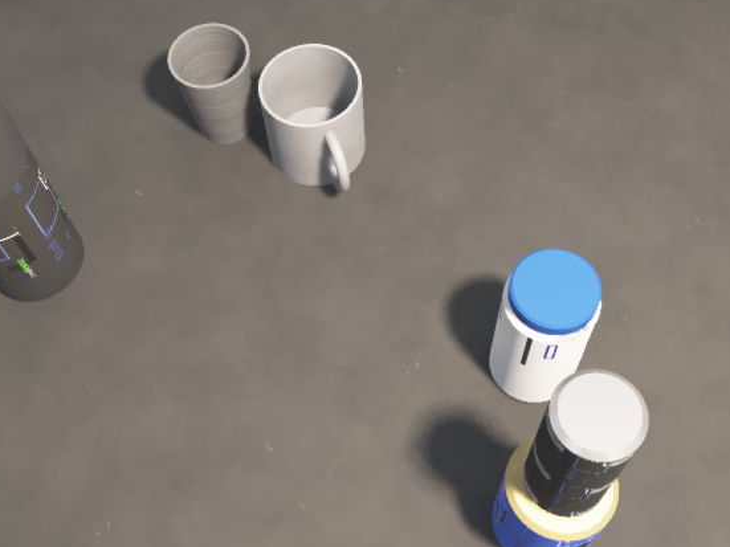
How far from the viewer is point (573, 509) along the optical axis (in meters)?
0.624

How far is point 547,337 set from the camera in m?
0.687

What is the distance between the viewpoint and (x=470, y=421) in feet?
2.605

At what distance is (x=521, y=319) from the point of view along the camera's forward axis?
2.251ft

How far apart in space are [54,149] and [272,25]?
250mm

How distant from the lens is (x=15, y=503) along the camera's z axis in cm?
77.3

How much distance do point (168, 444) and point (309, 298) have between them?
0.171 m

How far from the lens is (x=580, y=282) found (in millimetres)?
687

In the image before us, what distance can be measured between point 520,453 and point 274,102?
0.403m

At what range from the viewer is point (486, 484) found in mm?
771

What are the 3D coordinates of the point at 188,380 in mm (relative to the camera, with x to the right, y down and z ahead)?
(-148, 90, 817)

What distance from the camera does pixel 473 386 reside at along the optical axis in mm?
808

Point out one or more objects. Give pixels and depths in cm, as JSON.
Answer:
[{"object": "jar", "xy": [543, 323], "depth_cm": 67.4}, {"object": "mug", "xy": [308, 99], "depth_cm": 92.5}]

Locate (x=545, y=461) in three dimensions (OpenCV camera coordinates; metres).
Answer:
(0.105, 0.110, 0.581)
